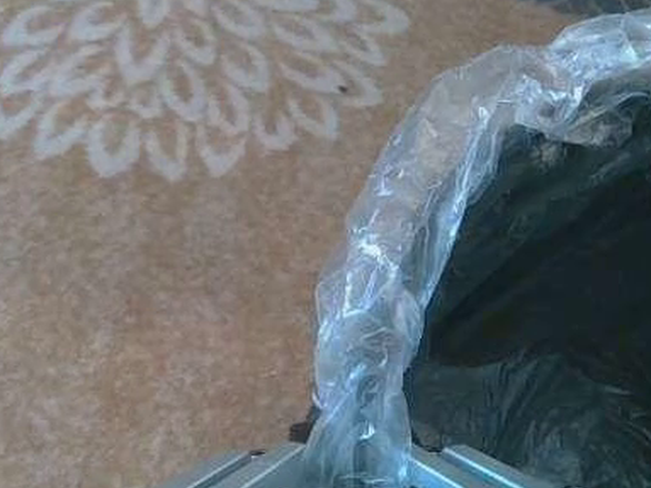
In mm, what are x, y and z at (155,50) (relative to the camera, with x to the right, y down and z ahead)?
(-146, -166, 578)

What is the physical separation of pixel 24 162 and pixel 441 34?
0.397m

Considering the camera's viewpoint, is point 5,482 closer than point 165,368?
Yes

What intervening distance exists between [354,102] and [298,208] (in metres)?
0.122

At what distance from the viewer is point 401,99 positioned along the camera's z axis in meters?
0.613

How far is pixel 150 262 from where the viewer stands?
19.28 inches

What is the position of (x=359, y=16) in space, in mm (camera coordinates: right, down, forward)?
(32, -215, 646)

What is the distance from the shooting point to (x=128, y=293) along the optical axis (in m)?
0.475

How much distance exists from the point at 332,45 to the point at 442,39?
0.111 metres

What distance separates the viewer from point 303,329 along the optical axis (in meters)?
0.494

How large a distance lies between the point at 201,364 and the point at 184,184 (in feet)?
0.482

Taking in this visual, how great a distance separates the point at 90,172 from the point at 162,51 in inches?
5.29

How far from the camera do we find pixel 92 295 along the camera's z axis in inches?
18.49

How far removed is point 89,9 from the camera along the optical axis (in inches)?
22.93

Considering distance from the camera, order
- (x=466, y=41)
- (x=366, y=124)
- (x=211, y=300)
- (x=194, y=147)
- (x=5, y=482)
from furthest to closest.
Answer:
1. (x=466, y=41)
2. (x=366, y=124)
3. (x=194, y=147)
4. (x=211, y=300)
5. (x=5, y=482)

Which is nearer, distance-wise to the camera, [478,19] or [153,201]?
[153,201]

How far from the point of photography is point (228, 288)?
1.621ft

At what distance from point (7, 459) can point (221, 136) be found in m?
0.291

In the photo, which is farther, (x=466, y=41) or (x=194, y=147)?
(x=466, y=41)

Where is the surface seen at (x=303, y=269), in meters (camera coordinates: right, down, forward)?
(-0.017, 0.020, 0.514)

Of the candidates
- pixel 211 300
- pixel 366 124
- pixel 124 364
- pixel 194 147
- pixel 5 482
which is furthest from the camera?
pixel 366 124

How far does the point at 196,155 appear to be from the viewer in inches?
21.22

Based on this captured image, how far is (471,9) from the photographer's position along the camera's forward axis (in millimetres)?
681
